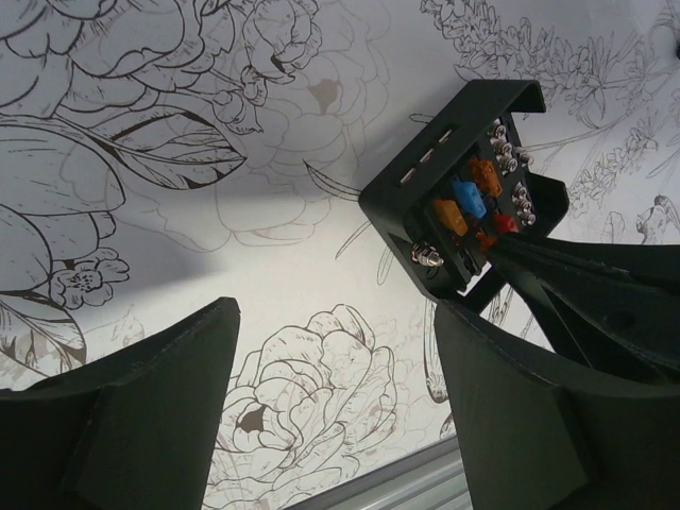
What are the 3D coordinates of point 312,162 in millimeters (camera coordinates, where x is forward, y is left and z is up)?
(171, 11, 39)

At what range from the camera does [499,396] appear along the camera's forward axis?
0.089 metres

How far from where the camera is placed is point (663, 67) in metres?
0.286

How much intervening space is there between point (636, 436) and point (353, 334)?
0.565ft

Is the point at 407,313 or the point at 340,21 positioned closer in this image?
the point at 340,21

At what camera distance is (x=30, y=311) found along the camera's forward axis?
0.136m

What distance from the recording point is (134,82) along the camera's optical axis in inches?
5.05

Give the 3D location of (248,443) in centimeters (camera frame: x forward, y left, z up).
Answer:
(20.8, 4.7, -9.4)

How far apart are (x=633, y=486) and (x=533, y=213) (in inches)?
7.33

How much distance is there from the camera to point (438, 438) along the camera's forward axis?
0.305m

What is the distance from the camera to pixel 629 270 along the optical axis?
0.453 ft

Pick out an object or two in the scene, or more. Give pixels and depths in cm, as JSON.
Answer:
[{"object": "fuse box", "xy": [457, 202], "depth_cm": 18.5}]

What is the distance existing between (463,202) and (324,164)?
2.51 inches

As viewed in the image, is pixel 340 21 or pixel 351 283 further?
pixel 351 283

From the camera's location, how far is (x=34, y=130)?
0.119 m

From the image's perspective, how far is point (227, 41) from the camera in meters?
0.138

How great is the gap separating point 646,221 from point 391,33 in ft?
1.053

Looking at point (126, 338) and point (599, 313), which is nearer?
point (599, 313)
